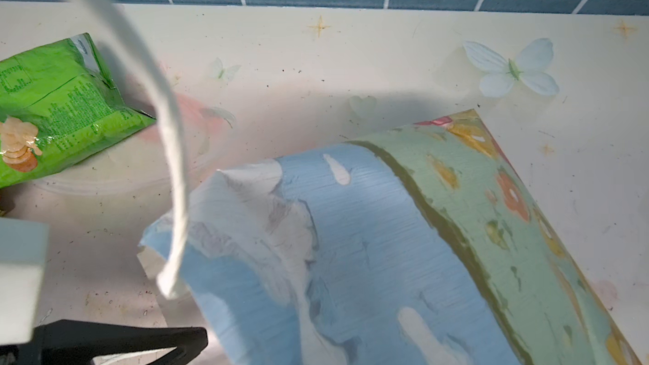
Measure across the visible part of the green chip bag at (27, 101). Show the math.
Actual size ≈ 13.4 cm
Edges: (12, 56), (53, 172)
Apparent size = sqrt((53 - 12)^2 + (172 - 56)^2) = 123 px
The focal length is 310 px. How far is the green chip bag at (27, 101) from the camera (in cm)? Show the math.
Distance from the camera = focal length * actual size / apparent size = 310 * 13.4 / 123 = 33.8 cm
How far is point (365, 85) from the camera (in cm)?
40.1
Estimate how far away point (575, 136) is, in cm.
35.1
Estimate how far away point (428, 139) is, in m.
0.189
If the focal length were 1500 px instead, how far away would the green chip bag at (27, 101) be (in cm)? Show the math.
Distance from the camera = focal length * actual size / apparent size = 1500 * 13.4 / 123 = 163.4 cm
